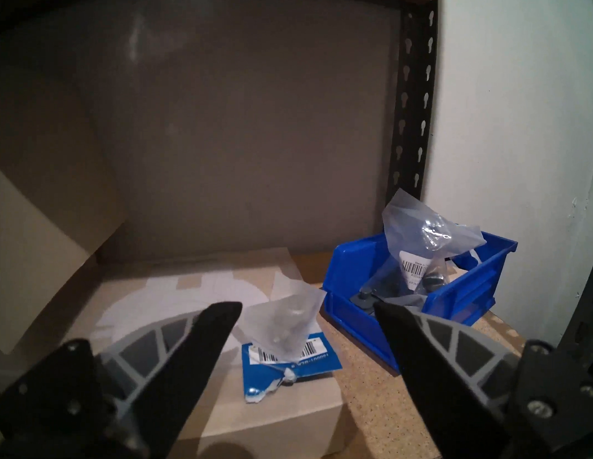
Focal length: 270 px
Can you estimate how far the surface at <457, 213> is from the surface at <435, 153>? No need to be exact.
Answer: 13 cm.
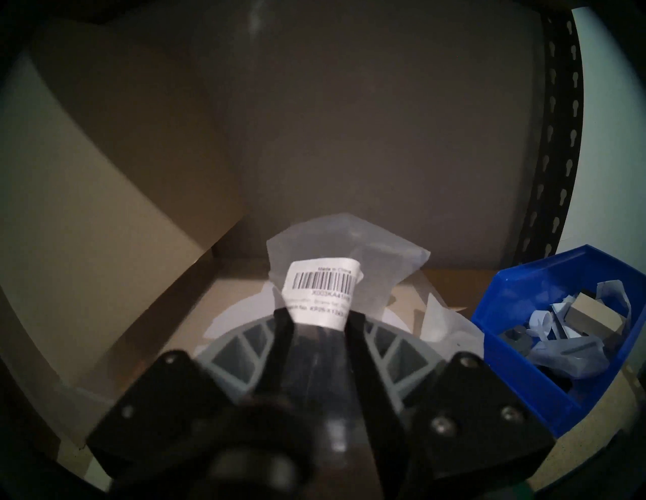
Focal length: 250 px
Can you estimate how far the surface at <125, 444> is from the surface at <408, 469>? No need to be exact.
Answer: 6 cm.
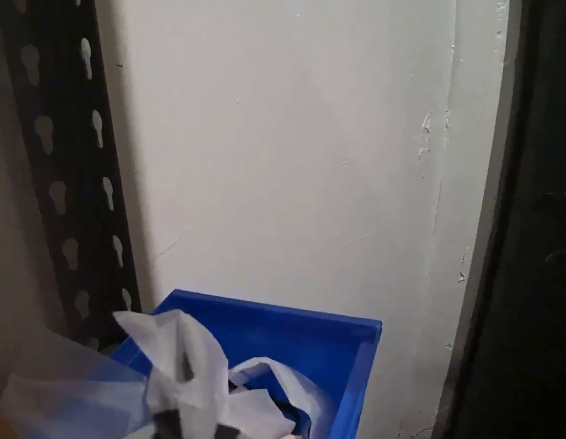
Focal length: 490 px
Can you estimate how far the surface at <67, 192> is from the surface at <394, 148>? No need to be exact.
Answer: 50 cm.
